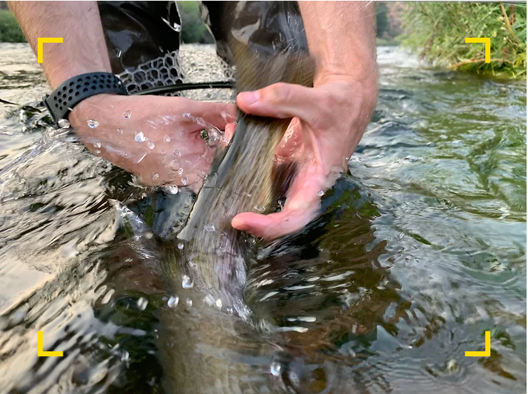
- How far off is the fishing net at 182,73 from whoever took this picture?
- Its depth is about 96.0 centimetres.
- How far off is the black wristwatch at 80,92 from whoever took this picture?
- Its depth is about 55.2 centimetres.
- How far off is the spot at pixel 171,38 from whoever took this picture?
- Its depth is about 90.8 centimetres.
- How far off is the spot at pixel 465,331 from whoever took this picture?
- Its depth is about 41.2 centimetres.
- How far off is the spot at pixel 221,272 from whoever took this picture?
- Its depth is about 43.4 centimetres.
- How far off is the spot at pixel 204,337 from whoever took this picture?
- Its depth is about 37.7 centimetres.
